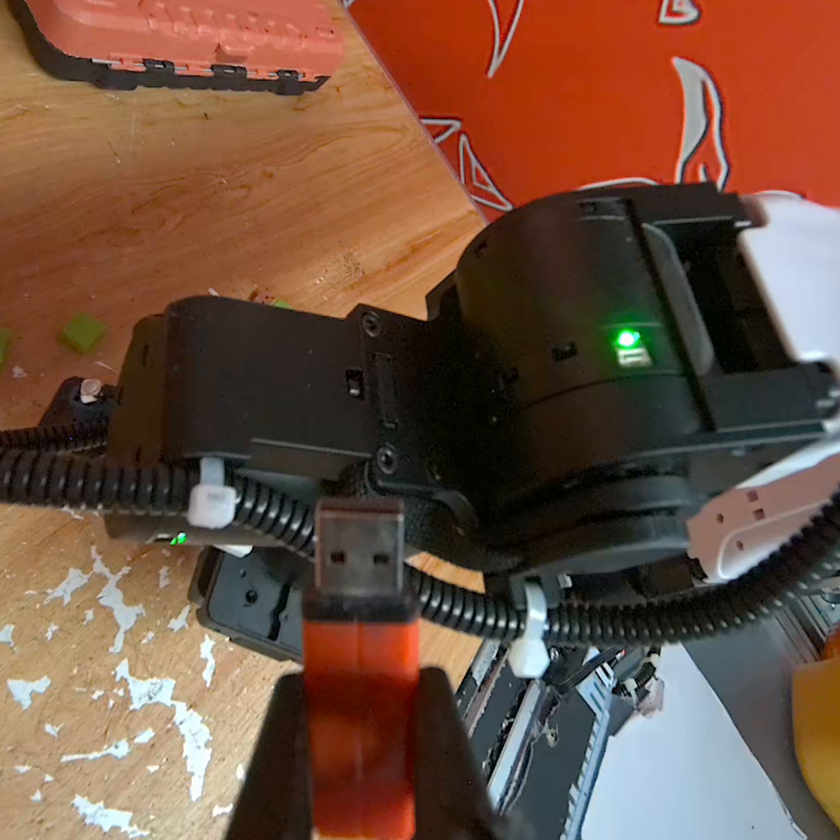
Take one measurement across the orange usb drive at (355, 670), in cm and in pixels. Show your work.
True span ≈ 1.6 cm
Edges: (304, 672), (418, 669)
Span in the image = sqrt((418 - 304)^2 + (672 - 669)^2) = 114 px
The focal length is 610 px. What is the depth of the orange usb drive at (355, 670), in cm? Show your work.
Distance from the camera = focal length * true span / span in the image = 610 * 1.6 / 114 = 8.6 cm
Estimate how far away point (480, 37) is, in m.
0.713
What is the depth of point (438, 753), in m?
0.074
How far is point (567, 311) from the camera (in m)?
0.152
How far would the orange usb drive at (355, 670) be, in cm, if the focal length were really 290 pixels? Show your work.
Distance from the camera = focal length * true span / span in the image = 290 * 1.6 / 114 = 4.1 cm
